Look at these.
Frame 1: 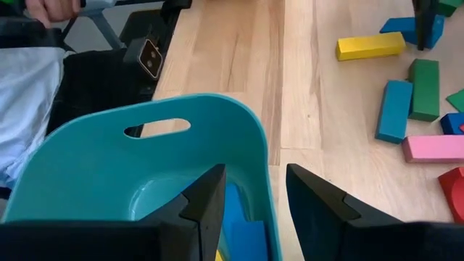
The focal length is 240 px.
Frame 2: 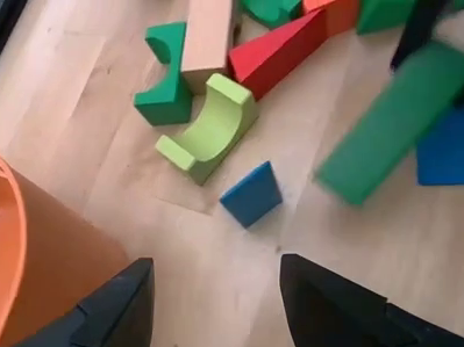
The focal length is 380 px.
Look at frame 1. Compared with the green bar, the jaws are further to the left in the image.
